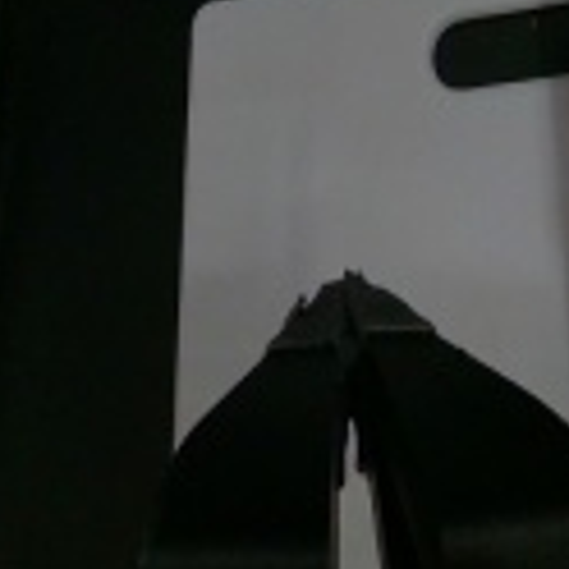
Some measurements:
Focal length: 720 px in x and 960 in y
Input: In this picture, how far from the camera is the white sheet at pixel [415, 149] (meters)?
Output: About 0.265 meters from the camera.
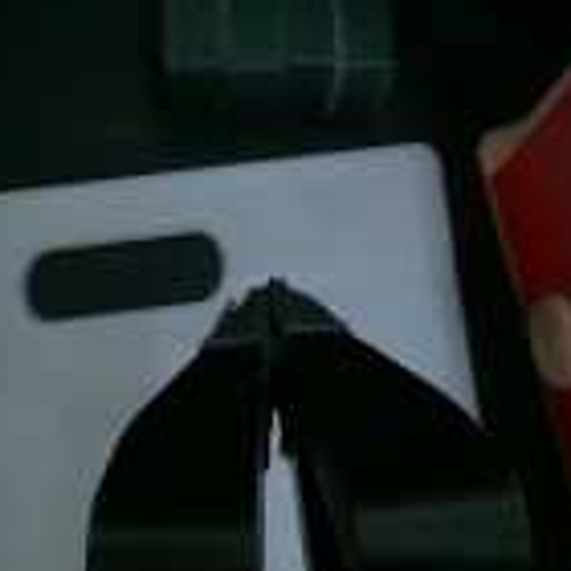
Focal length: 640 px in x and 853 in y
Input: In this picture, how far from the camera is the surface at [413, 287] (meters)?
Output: About 0.273 meters from the camera.
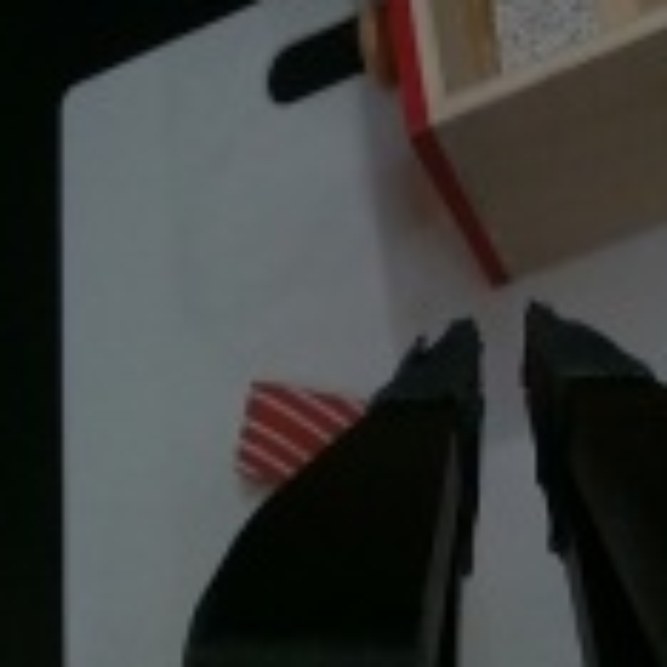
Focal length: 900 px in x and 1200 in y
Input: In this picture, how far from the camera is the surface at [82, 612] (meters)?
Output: About 0.339 meters from the camera.
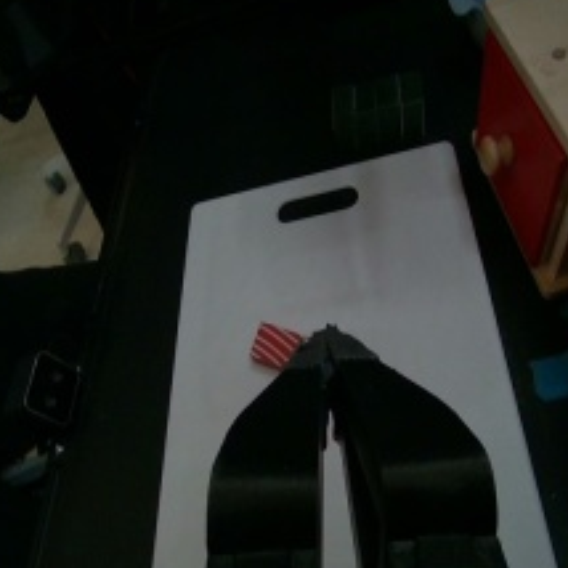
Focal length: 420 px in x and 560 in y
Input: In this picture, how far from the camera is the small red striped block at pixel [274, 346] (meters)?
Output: About 0.350 meters from the camera.
